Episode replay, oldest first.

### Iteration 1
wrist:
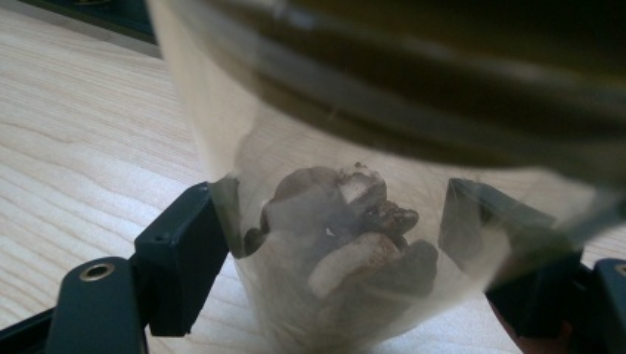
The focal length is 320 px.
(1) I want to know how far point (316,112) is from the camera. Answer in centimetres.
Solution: Approx. 20 cm
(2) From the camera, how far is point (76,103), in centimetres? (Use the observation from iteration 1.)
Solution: Approx. 21 cm

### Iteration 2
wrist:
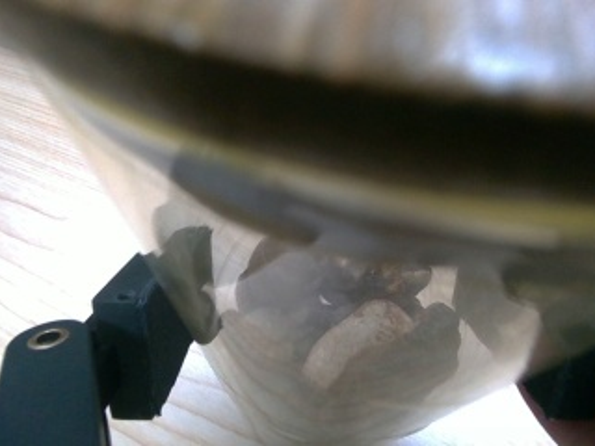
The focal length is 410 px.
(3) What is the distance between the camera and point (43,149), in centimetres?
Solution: Approx. 21 cm
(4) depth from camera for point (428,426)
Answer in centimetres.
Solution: Approx. 13 cm
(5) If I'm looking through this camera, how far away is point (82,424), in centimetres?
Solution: Approx. 5 cm
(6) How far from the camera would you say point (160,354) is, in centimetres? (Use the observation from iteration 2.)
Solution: Approx. 7 cm
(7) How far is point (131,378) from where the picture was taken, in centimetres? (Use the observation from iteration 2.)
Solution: Approx. 7 cm
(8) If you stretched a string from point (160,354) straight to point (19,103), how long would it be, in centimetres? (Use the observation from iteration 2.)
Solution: Approx. 22 cm
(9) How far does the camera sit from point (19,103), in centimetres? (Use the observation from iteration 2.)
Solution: Approx. 23 cm
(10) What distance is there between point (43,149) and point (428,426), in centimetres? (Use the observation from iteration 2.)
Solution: Approx. 22 cm
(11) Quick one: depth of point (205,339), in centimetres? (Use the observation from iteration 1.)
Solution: Approx. 14 cm
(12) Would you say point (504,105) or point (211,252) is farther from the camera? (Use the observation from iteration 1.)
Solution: Point (504,105)
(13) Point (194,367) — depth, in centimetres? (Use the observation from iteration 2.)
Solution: Approx. 15 cm
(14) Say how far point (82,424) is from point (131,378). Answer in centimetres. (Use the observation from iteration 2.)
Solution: Approx. 2 cm
